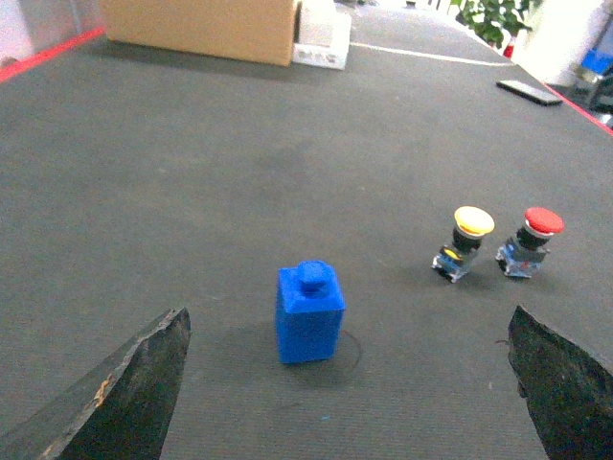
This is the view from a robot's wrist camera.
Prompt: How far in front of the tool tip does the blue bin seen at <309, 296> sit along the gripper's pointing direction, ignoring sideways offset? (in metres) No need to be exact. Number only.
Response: 0.15

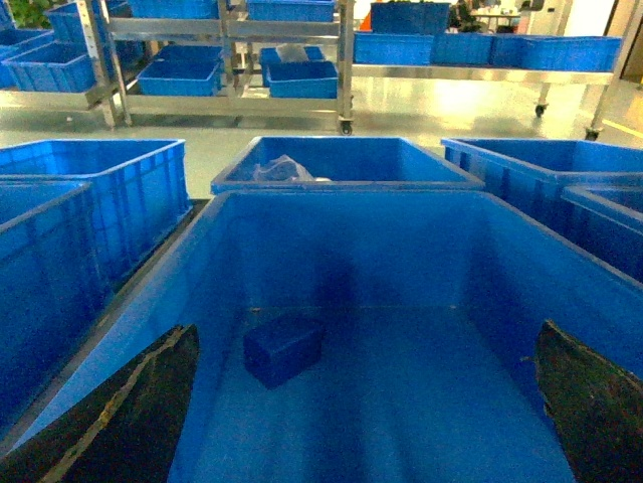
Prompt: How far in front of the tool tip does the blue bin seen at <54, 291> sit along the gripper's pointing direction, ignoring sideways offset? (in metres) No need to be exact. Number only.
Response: 0.27

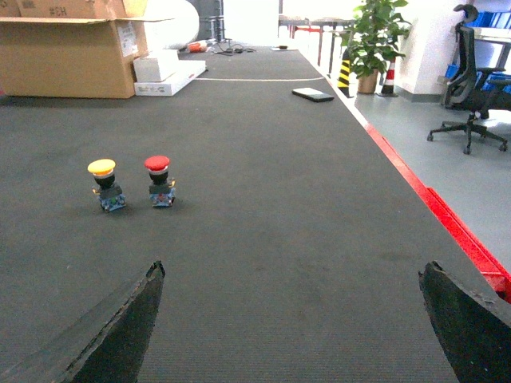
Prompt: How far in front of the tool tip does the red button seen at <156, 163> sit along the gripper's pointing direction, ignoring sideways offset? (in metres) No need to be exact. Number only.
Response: 0.37

